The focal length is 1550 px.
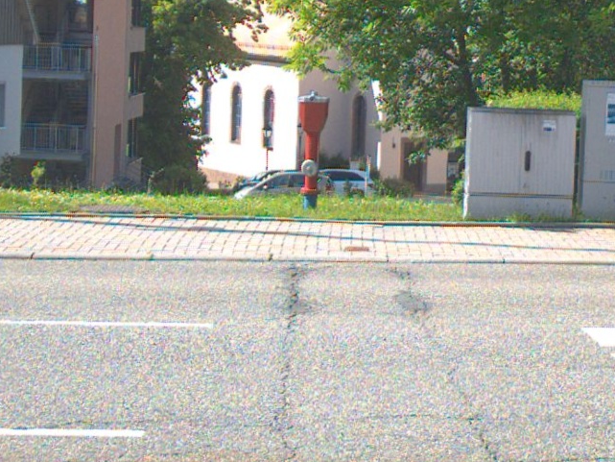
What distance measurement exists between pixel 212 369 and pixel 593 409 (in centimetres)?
214

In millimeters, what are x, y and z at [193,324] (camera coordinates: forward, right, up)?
(9955, -717, -556)

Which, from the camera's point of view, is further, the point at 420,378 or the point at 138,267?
the point at 138,267

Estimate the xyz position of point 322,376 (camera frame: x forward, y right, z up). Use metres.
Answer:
(8.25, 0.08, -0.73)

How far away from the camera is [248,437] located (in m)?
6.99

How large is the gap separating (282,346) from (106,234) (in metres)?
5.71

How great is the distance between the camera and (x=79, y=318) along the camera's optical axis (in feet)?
33.4

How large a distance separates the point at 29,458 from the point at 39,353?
2.53 m

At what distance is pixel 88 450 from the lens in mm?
6675

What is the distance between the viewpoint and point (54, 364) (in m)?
8.64

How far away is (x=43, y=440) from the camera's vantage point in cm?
684

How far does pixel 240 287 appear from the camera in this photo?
459 inches

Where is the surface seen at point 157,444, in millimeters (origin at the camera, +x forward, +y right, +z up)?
(6808, -638, -867)

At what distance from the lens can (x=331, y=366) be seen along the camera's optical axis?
8638mm

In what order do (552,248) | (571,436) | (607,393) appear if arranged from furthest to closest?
1. (552,248)
2. (607,393)
3. (571,436)

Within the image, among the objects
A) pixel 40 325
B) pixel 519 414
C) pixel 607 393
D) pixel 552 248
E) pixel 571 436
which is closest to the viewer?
pixel 571 436

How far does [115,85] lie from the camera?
6692cm

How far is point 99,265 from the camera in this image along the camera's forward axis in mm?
13010

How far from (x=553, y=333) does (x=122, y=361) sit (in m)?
2.76

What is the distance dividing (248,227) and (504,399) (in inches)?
297

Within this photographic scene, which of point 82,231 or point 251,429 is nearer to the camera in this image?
point 251,429

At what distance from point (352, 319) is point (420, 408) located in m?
2.64

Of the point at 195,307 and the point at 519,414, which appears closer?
the point at 519,414
